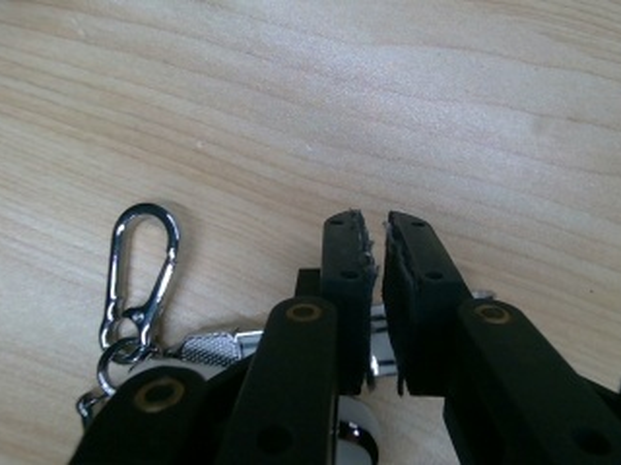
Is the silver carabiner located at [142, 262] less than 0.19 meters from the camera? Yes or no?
yes
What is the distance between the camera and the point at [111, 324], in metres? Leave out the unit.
0.126
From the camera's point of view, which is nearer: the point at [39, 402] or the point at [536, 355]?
point at [536, 355]
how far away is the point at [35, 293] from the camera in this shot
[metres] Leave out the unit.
0.127
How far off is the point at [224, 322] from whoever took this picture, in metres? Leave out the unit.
0.127
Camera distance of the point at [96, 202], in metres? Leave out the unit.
0.127
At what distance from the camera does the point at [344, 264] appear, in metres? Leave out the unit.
0.084
